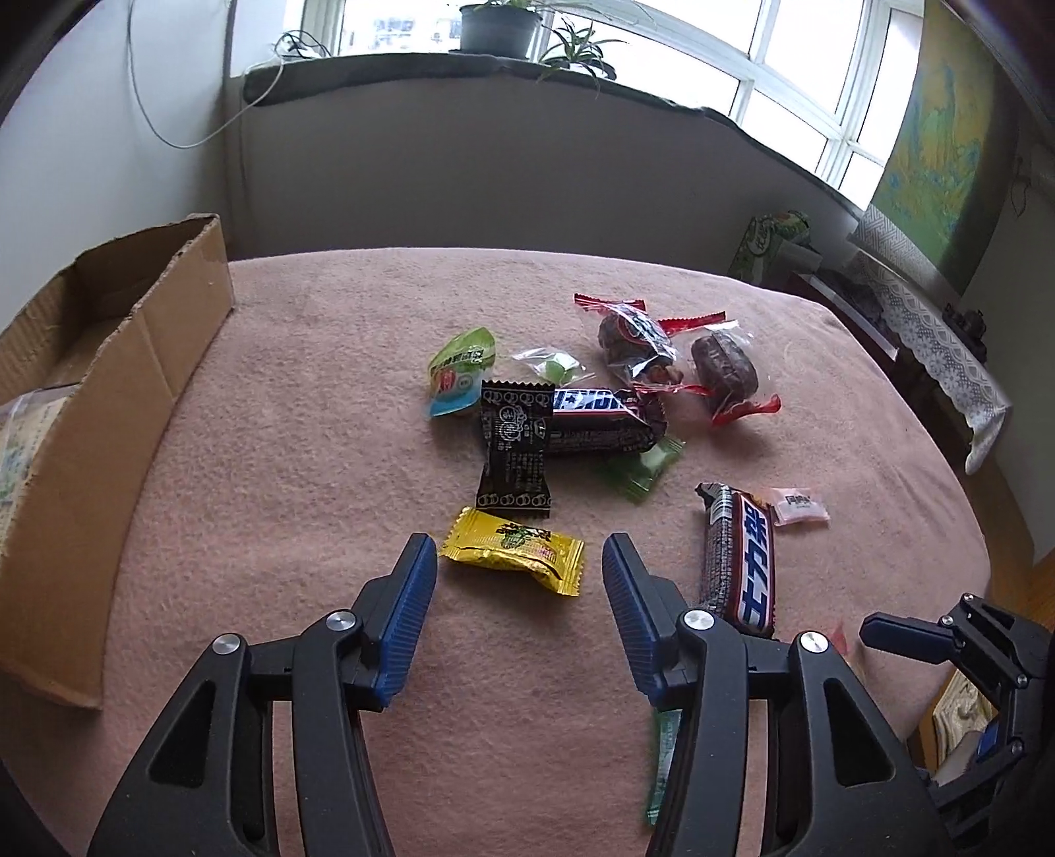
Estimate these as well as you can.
[INFO] est. distance the yellow packet @ (481, 540) to the pink cloth @ (302, 459): 8 centimeters.
[INFO] the yellow packet size along longest axis: 5 centimeters.
